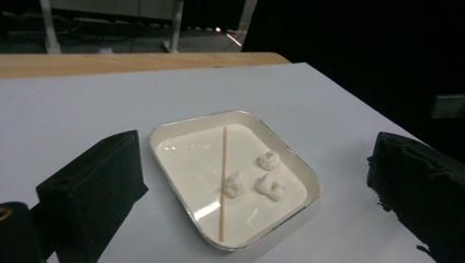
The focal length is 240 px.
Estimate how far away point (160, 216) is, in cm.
20.1
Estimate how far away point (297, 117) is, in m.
0.390
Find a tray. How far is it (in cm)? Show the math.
Location: (186, 141)
Edge pixels: (203, 116), (273, 228)
Size in pixels = √((273 − 203)² + (228 − 116)²) = 132 px
Actual size ≈ 14.9 cm
Depth = focal length × actual size ÷ size in pixels = 240 × 14.9 ÷ 132 = 27.1 cm
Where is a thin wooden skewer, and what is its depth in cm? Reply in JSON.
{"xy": [225, 133], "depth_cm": 30.4}
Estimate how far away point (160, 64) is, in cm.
43.2
